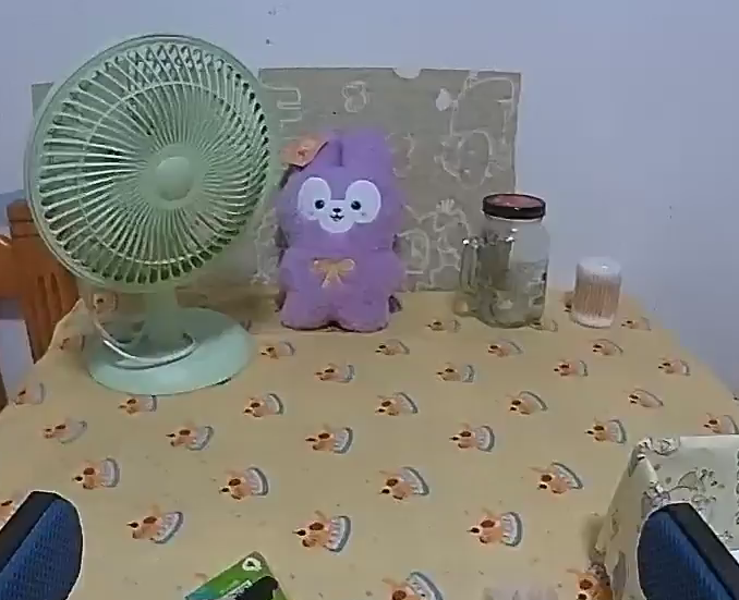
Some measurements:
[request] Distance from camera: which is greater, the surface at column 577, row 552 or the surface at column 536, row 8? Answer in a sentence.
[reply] The farther one is the surface at column 536, row 8.
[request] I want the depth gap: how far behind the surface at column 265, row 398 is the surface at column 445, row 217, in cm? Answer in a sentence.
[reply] It's 22.6 centimeters farther away.
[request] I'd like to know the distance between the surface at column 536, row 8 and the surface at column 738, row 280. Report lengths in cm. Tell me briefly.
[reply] Just about 49.9 centimeters.
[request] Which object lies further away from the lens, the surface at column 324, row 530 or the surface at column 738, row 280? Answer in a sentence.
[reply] The surface at column 738, row 280 is further.
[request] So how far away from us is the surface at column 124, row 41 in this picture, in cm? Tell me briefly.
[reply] Looks like 45.6 centimeters.
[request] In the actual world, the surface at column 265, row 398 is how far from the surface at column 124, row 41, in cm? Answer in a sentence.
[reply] My estimate is 33.2 centimeters.
